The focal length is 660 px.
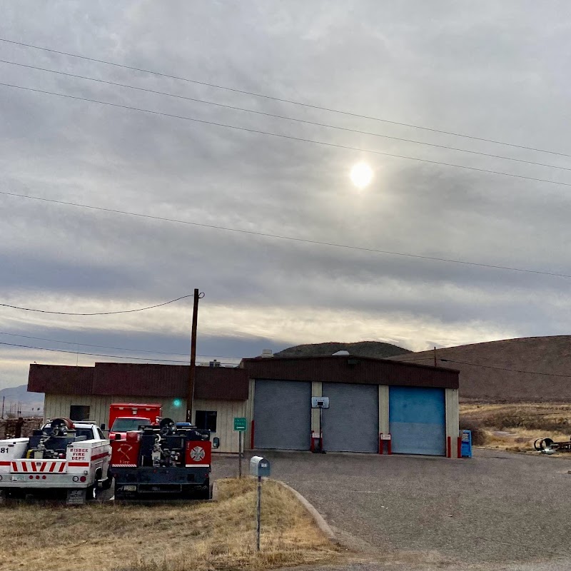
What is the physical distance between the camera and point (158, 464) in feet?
52.0

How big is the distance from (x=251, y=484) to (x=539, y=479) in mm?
11651

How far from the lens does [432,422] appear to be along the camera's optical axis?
119 feet

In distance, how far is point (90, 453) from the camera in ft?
50.9

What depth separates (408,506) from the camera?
15523mm

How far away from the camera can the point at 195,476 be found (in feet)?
50.9

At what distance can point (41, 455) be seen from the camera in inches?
617

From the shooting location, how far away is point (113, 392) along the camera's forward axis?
33938mm

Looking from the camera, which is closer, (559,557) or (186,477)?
(559,557)

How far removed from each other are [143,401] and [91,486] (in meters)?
19.1

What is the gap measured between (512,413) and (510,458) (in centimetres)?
4249

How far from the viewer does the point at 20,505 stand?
15.1 m

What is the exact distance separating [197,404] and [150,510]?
807 inches

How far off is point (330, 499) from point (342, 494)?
1.18 m

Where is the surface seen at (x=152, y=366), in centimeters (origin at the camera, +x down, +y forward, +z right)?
(424, 3450, -697)

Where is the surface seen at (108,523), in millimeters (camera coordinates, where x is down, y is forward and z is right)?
(4732, 13094, -3526)

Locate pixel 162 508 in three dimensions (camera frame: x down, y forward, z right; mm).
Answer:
(5046, 14898, -2785)

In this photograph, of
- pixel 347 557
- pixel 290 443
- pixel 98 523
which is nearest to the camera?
pixel 347 557

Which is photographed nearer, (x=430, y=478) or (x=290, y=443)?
(x=430, y=478)

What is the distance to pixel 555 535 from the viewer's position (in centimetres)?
1240

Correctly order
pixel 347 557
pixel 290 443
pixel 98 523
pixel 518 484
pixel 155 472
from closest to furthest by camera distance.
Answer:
pixel 347 557
pixel 98 523
pixel 155 472
pixel 518 484
pixel 290 443

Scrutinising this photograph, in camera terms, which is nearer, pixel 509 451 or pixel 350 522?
pixel 350 522

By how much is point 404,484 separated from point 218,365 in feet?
70.5
